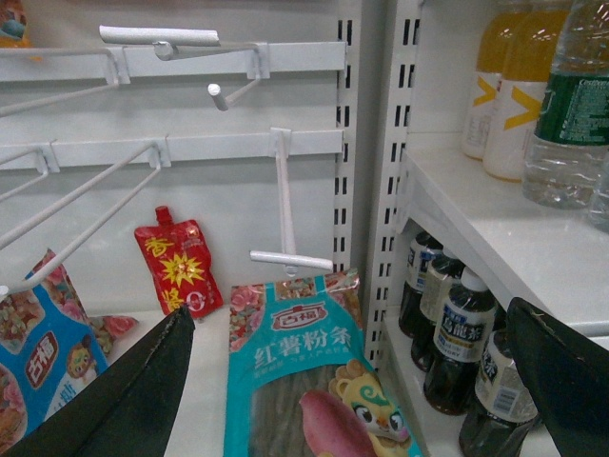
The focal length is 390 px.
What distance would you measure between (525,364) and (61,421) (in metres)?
0.10

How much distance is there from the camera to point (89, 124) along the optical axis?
17.62 inches

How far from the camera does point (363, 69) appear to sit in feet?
1.61

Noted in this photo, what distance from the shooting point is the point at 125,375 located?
0.07 meters

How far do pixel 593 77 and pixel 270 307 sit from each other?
449 mm

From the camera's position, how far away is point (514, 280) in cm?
27.3

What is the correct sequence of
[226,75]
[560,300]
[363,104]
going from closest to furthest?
[560,300]
[226,75]
[363,104]

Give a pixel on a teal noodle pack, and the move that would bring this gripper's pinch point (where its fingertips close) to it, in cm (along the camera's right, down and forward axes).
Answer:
(304, 381), offset (-1.8, 13.8, 32.6)

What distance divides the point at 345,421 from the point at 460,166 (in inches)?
12.55

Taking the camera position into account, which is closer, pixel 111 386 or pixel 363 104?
pixel 111 386

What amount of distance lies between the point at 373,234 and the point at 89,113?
41.3 centimetres

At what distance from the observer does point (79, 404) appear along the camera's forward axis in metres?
0.07

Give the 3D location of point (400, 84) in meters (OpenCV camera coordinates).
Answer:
(0.111, -0.196, 0.483)

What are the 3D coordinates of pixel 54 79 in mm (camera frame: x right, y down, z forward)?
(-278, -171, 408)

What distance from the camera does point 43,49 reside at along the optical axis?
0.40 meters

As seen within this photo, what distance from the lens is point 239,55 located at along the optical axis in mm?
411

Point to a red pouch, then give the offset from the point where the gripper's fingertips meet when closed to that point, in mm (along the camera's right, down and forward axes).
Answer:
(176, 267), offset (-205, 20, 449)

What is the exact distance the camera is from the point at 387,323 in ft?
2.14

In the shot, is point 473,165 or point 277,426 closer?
point 277,426
